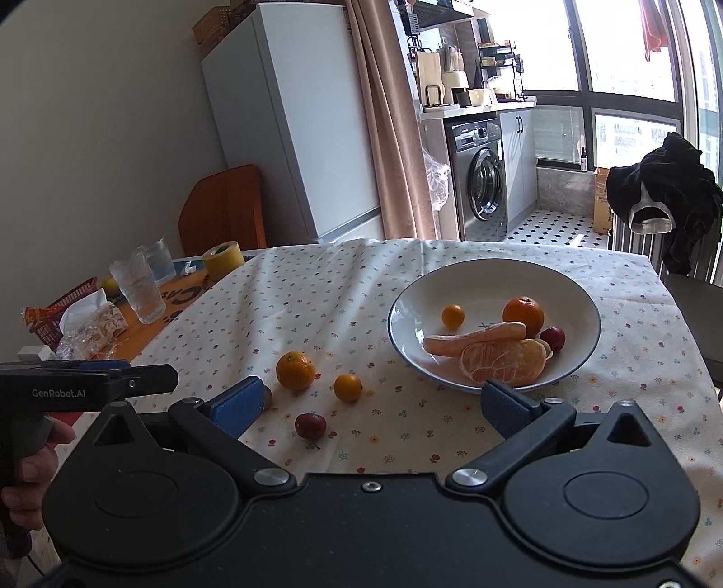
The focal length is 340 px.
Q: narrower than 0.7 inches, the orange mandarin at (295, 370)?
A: no
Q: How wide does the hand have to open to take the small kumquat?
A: about 1.0 inches
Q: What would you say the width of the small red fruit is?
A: about 1.0 inches
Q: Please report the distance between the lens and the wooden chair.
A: about 46.1 inches
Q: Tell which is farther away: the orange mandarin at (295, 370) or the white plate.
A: the white plate
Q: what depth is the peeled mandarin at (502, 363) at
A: about 10.1 inches
